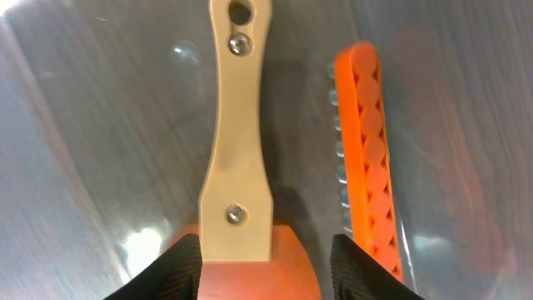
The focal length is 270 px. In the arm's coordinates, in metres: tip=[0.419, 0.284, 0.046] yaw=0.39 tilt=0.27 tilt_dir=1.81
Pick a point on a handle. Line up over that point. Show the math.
Handle: pixel (236, 197)
Going straight down, the gripper lands at: (261, 211)
Error right in the picture ~ -0.012 m
Error up in the picture ~ 0.008 m
Picture right, in the arm's axes = (cos(yaw), sin(yaw)) = (cos(0.39), sin(0.39)) = (0.925, 0.380)
Picture up, in the arm's axes = (-sin(yaw), cos(yaw)) = (-0.380, 0.925)
Move = error right * picture right + error up * picture up = -0.012 * (0.925, 0.380) + 0.008 * (-0.380, 0.925) = (-0.014, 0.003) m
Goal = tip + move = (0.419, 0.284) + (-0.014, 0.003) = (0.405, 0.287) m
Length of the move = sqrt((-0.014)**2 + 0.003**2) = 0.014 m
Lined up to begin with (within 0.02 m)? 0.014 < 0.02, so yes
